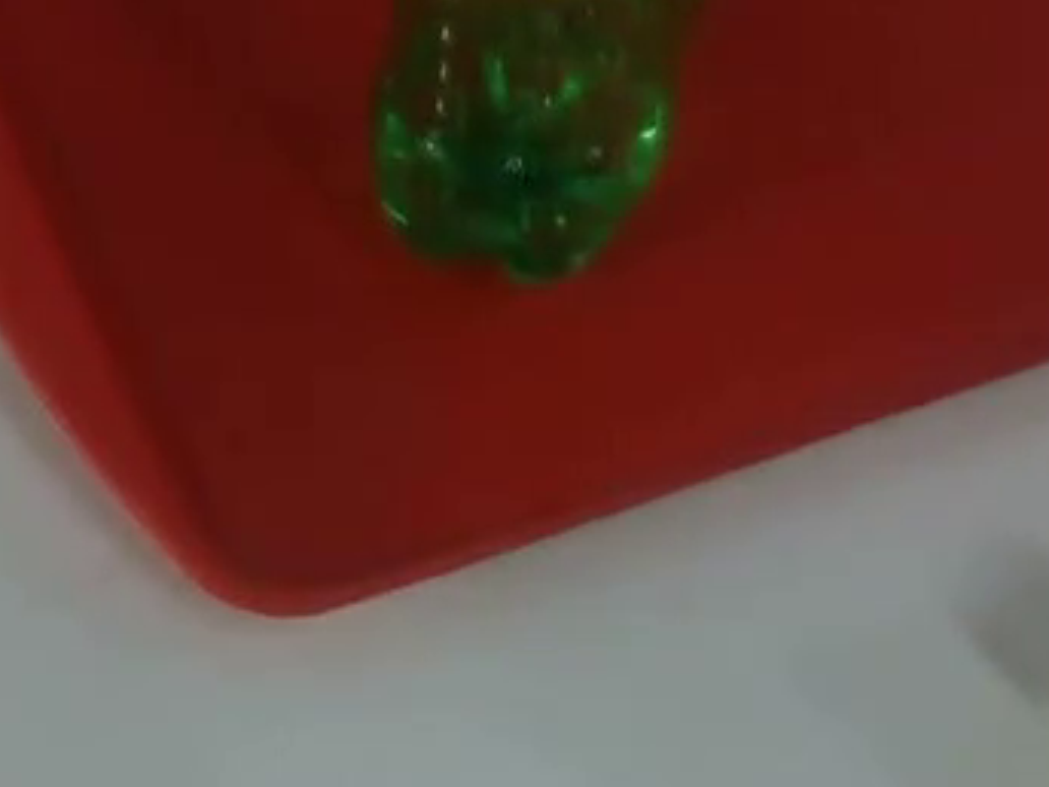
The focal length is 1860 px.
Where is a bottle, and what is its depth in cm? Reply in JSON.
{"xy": [547, 7], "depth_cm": 33.6}
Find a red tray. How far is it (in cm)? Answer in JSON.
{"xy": [959, 154], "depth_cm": 43.3}
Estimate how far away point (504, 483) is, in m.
0.40
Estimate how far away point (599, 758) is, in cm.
38.1
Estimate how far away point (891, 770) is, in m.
0.38
